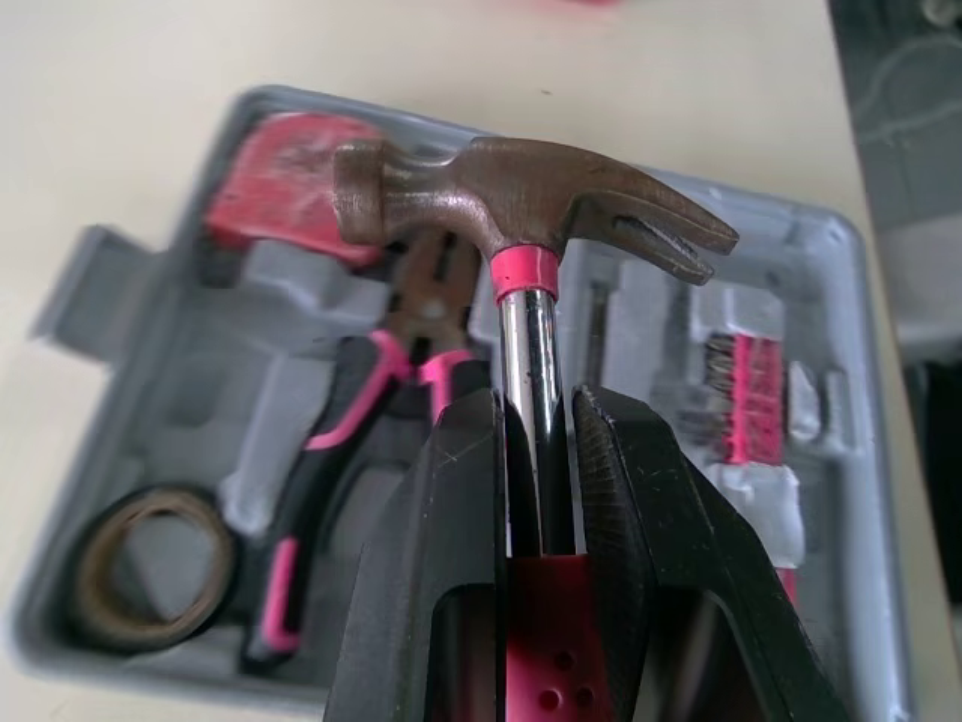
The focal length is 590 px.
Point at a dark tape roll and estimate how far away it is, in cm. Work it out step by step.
Pixel: (101, 615)
Edge pixels: (82, 548), (229, 591)
Apparent size = √((229 - 82)² + (591 - 548)²) = 153 px
True size ≈ 4.2 cm
Depth = focal length · true size / apparent size = 590 · 4.2 / 153 = 16.2 cm
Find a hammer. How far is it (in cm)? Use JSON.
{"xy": [519, 196], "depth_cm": 10.8}
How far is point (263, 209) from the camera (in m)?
0.201
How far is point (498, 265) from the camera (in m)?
0.108
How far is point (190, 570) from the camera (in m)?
0.166
